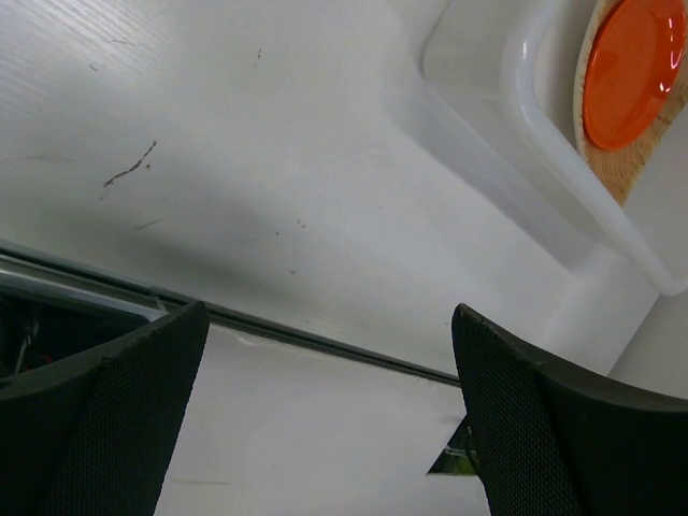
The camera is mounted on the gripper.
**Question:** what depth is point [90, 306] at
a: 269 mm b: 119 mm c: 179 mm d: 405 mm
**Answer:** a: 269 mm

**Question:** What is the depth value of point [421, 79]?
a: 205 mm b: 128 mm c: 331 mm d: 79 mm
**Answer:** c: 331 mm

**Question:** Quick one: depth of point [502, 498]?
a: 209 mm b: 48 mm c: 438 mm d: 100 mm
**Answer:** d: 100 mm

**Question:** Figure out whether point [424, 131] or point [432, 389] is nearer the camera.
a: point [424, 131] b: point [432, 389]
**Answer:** a: point [424, 131]

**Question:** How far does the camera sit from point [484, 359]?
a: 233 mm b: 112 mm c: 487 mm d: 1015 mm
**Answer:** b: 112 mm

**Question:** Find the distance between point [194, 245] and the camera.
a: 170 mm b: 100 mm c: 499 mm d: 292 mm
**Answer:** d: 292 mm

